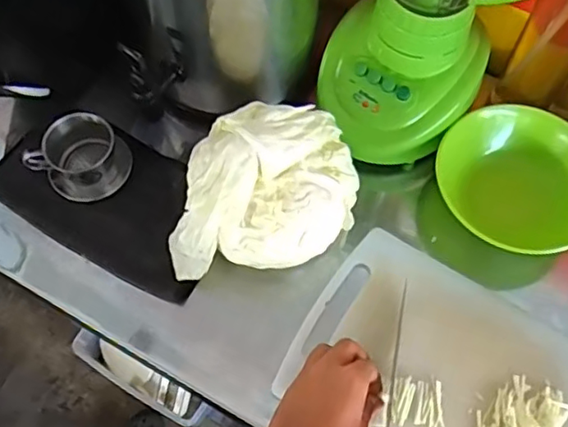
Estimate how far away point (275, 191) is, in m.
0.561
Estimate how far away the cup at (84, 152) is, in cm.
64.9
